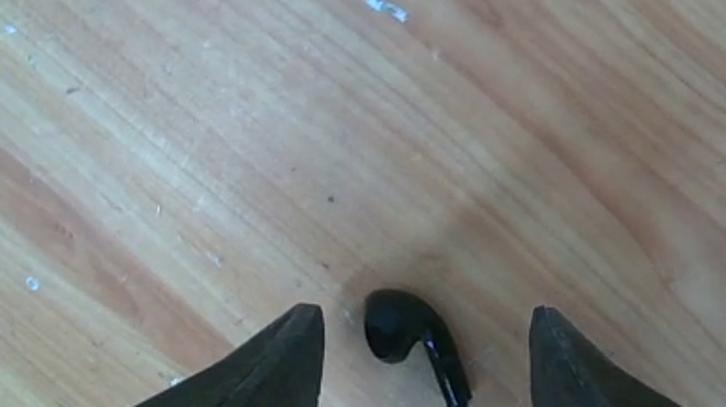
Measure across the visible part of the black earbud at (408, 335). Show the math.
Physical size ~ 2.7 cm
Edges: (366, 306), (466, 375)
Size in pixels = sqrt((466 - 366)**2 + (375 - 306)**2) = 121 px
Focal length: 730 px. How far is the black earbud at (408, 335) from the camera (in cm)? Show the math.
Depth = focal length * physical size / size in pixels = 730 * 2.7 / 121 = 16.3 cm
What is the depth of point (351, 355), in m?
0.164
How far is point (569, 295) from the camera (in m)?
0.155
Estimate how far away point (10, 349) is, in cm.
17.2
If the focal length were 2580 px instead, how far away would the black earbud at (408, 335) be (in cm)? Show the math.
Depth = focal length * physical size / size in pixels = 2580 * 2.7 / 121 = 57.6 cm
